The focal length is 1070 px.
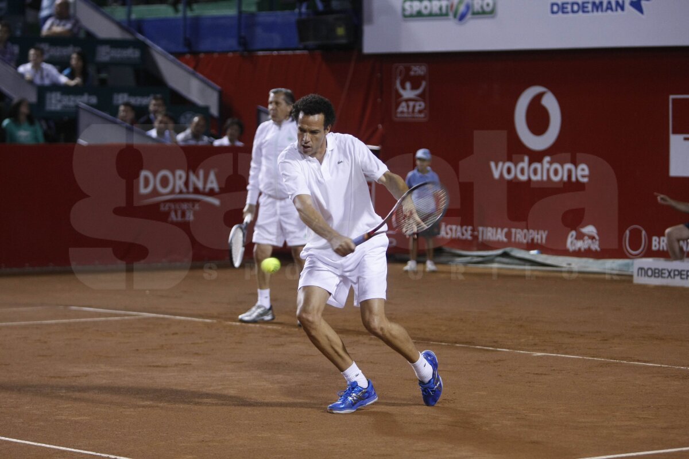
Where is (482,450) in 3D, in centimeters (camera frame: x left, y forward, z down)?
(-74, 568, 118)

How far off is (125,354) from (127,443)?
316cm

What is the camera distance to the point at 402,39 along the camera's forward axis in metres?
17.2

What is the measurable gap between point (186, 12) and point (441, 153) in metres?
6.74

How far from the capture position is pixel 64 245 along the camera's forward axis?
15.5 m

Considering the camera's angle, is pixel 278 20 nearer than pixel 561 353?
No

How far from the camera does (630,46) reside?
15.1 meters

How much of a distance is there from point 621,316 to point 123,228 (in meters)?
7.74

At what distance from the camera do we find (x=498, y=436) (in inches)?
236

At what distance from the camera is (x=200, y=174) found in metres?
16.6

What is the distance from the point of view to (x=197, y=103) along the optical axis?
2059 centimetres

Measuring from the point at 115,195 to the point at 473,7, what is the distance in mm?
6151

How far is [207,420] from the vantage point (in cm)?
650

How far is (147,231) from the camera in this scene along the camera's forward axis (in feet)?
52.6

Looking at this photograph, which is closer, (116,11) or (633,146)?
(633,146)

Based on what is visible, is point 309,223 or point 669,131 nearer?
point 309,223

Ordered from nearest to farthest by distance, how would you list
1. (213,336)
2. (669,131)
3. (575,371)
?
(575,371) → (213,336) → (669,131)

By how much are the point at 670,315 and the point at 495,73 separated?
6421 mm

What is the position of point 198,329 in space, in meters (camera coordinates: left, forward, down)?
(1.42, 10.43, 0.98)

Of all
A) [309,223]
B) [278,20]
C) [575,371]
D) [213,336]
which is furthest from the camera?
[278,20]

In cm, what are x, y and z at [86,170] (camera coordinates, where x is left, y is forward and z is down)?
(377, 1557, -87)

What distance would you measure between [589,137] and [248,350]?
327 inches

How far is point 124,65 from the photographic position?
20.5 m
